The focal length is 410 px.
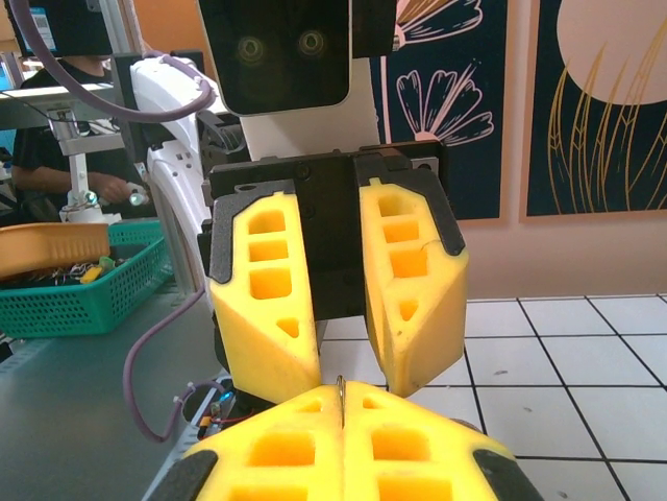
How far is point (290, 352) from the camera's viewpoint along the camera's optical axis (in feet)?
0.302

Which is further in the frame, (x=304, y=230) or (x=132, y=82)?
(x=132, y=82)

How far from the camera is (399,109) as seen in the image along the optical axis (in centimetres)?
64.3

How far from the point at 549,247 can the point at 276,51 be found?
0.676 metres

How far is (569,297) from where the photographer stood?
634mm

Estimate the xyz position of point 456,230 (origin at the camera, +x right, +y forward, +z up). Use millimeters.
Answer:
(35, 117, 7)

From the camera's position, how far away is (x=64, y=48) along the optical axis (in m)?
0.768

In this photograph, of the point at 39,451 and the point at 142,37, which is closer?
the point at 39,451

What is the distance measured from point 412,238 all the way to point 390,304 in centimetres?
3.0

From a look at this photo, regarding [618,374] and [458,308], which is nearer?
[458,308]

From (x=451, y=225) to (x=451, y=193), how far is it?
0.594 meters

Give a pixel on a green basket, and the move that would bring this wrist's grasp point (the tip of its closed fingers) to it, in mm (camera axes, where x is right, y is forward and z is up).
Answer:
(73, 282), offset (-417, 560, -9)

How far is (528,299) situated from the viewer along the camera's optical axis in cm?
64.8

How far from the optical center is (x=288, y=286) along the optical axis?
0.364ft

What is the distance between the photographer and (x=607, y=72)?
58.5 centimetres

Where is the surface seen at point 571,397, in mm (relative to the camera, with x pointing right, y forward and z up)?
(261, 447, -156)

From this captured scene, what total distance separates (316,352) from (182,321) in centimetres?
66.6

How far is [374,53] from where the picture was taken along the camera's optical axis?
0.133 m
